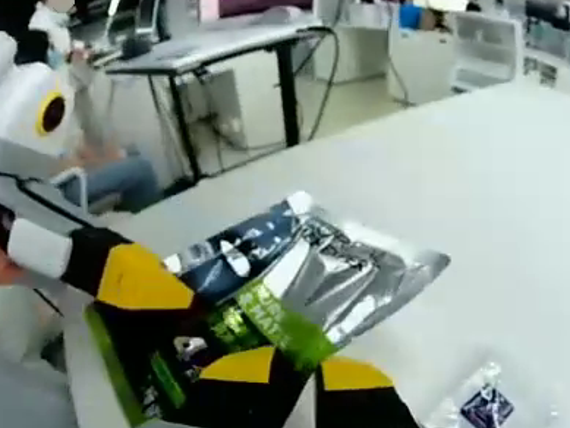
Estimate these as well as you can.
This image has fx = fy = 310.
Camera distance of pixel [243, 273]? I need it in cm. Answer: 15.7 cm.
From the camera, how far is pixel [501, 331]? I need it in cm. Answer: 13.7 cm.
Which is farther from the spot the photo was taken from, pixel [277, 107] or pixel [472, 318]? Answer: Pixel [277, 107].
I want to know how far pixel [393, 57] is from the camera. I need it in cm. Answer: 245.9 cm.
distance from camera to pixel [422, 373]? I need it in cm. Answer: 13.1 cm.
Estimate how far from the lens pixel [66, 264] is. I need it in cm. Answer: 11.6 cm.
